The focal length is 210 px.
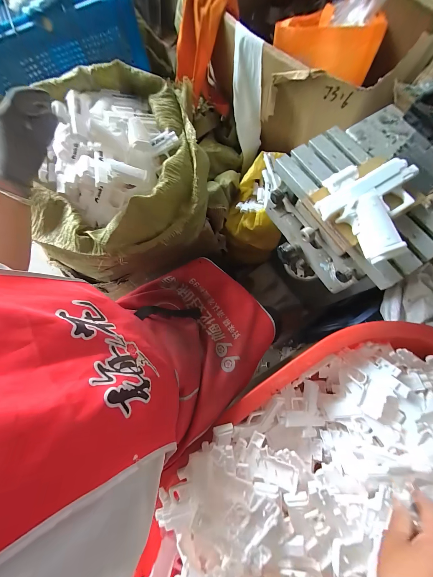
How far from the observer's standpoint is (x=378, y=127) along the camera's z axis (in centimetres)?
41.4

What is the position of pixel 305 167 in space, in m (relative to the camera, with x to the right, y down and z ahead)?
(0.134, -0.182, 0.317)

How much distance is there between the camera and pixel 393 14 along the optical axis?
1.631ft

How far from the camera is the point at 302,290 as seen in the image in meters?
0.97

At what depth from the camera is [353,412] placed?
0.51m

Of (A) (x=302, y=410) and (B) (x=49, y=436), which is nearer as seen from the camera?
(B) (x=49, y=436)

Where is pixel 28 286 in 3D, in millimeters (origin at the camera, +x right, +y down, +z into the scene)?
(-204, -2, 229)

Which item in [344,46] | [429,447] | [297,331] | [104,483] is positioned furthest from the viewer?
[297,331]

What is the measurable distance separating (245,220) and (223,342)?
45.3 cm

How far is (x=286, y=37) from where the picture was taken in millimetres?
559

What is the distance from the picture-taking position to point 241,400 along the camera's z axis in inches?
19.10

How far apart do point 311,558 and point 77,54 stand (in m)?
1.37

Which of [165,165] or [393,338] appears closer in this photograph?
[165,165]

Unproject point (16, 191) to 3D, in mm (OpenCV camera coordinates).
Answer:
(-314, -153, 331)

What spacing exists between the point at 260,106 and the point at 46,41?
2.130 ft

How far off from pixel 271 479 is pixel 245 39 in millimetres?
1013

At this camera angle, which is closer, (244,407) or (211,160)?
(244,407)

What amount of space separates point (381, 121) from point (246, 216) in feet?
1.33

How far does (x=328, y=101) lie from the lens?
0.52 metres

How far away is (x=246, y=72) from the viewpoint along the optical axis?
23.06 inches

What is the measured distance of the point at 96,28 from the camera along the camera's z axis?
0.64m

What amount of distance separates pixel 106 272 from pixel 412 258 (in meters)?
0.65

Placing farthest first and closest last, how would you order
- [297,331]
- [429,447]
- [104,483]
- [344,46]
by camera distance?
[297,331]
[344,46]
[429,447]
[104,483]
